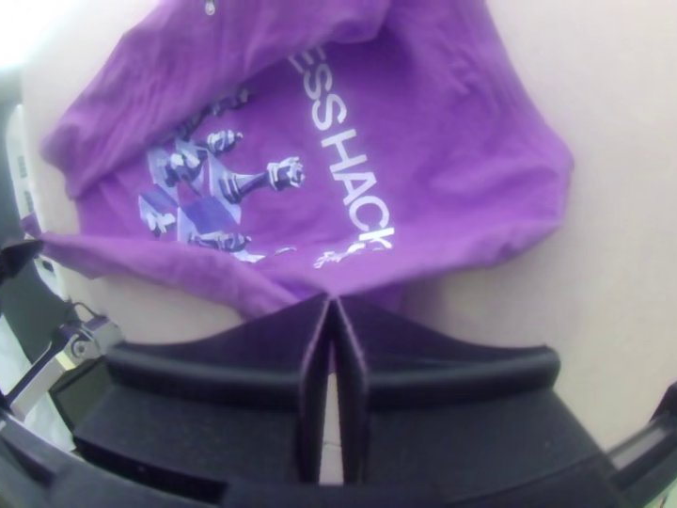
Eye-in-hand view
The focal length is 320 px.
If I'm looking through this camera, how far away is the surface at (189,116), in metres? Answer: 0.234
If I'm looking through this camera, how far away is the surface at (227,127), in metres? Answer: 0.226
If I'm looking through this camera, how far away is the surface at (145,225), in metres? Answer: 0.324
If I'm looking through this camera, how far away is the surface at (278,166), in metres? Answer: 0.227
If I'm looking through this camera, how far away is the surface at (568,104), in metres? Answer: 0.146
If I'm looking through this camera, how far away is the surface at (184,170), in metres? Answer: 0.270
